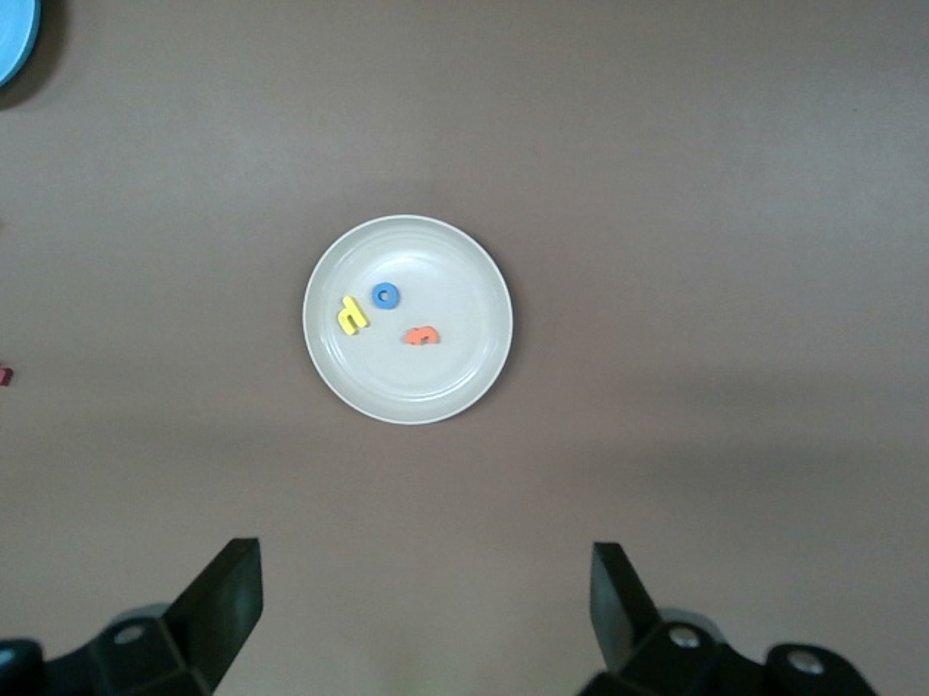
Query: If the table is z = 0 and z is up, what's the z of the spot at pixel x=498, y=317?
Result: 18 millimeters
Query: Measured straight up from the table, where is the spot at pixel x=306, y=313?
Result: 26 millimeters
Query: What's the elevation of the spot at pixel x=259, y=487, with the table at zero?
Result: 0 millimeters
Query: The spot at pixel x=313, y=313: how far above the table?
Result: 20 millimeters
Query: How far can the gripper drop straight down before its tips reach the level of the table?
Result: 395 millimeters
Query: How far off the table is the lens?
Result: 544 millimeters
